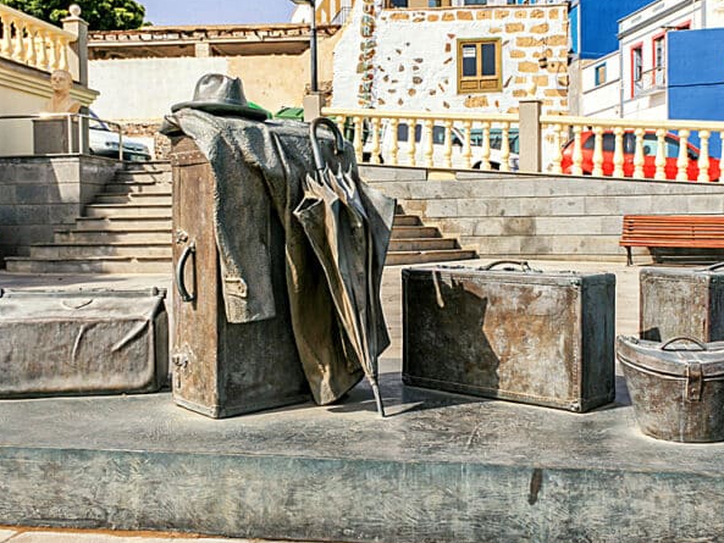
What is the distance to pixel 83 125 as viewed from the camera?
17.1m

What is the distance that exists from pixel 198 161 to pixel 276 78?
28436 mm

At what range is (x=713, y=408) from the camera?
302cm

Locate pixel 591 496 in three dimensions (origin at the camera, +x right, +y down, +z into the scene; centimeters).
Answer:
(72, 71, 275)

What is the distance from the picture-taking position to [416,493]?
286 cm

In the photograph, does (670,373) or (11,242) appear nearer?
(670,373)

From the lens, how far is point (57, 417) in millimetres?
3579

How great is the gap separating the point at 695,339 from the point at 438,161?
1321 cm

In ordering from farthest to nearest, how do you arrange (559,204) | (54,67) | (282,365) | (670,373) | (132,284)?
(54,67)
(559,204)
(132,284)
(282,365)
(670,373)

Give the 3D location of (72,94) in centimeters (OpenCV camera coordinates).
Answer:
(-619, -379, 1895)

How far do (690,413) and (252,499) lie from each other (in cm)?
153

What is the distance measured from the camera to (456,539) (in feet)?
9.37

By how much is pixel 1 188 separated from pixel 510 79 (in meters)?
16.2

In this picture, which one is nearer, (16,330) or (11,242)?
(16,330)

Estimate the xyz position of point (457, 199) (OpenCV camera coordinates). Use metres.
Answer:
(1.63, -1.24, 15.00)

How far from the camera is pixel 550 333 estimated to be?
11.6ft

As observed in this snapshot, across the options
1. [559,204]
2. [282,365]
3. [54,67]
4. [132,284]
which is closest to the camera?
[282,365]

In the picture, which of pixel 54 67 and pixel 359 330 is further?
pixel 54 67

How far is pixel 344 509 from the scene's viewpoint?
291 cm

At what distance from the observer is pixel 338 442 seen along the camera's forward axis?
123 inches

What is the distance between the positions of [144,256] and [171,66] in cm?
1925

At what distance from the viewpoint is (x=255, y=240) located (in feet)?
11.5

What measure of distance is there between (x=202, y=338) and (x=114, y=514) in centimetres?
78
